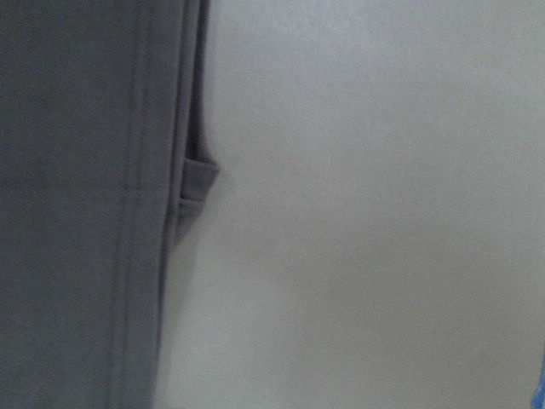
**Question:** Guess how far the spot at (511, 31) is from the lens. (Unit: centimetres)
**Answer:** roughly 22.3 centimetres

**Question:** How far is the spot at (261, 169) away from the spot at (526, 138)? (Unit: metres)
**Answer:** roughly 0.158 metres

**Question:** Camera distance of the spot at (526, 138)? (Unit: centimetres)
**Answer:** roughly 22.9 centimetres

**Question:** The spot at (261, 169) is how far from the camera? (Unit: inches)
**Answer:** roughly 7.9 inches

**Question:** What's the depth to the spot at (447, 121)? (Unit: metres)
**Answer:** roughly 0.218 metres

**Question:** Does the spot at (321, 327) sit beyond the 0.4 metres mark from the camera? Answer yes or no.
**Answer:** no

